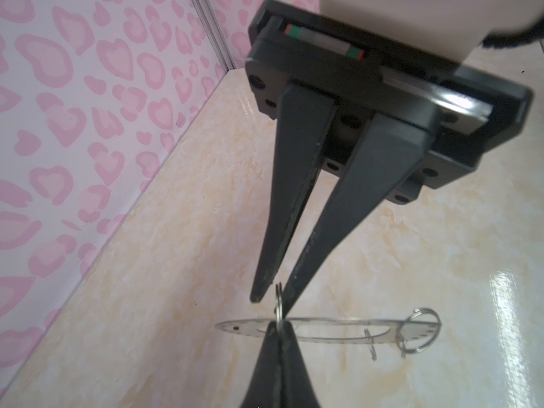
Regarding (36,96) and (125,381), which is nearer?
(125,381)

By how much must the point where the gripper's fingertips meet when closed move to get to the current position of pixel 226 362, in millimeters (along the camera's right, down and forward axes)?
(-58, 132, 188)

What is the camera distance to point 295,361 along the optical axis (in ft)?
0.233

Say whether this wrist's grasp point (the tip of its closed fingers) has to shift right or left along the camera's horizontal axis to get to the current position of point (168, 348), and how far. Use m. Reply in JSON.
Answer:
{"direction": "left", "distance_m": 0.143}

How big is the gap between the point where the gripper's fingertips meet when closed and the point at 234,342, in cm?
23.3

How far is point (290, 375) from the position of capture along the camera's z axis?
0.217 feet

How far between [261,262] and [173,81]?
0.652 metres

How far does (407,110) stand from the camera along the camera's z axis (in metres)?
0.074

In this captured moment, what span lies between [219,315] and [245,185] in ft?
0.692

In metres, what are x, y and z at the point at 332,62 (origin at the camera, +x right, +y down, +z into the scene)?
(0.022, -0.047, 0.081)

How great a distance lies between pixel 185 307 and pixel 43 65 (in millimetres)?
442

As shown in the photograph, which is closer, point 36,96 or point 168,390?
point 168,390

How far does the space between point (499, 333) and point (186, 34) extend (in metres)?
0.814

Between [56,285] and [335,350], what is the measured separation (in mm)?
504

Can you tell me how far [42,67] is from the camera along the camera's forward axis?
39.2 cm

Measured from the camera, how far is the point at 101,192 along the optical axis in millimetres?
488

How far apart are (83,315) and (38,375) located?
89mm

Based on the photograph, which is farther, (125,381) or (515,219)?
(125,381)

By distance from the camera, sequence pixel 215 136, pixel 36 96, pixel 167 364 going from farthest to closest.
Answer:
pixel 215 136 > pixel 36 96 > pixel 167 364

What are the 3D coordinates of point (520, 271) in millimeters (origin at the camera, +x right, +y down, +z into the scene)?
(263, 67, 232)

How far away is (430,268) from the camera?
261mm

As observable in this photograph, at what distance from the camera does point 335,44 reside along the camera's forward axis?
82 mm

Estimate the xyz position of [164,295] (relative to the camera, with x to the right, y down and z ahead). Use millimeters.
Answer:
(-168, 134, 365)

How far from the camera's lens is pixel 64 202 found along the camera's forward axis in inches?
17.15

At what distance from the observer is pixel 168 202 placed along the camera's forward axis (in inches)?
18.97

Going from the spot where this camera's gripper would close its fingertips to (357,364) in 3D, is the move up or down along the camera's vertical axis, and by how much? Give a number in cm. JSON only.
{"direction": "down", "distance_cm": 10.8}

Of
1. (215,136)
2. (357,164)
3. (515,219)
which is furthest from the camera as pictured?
(215,136)
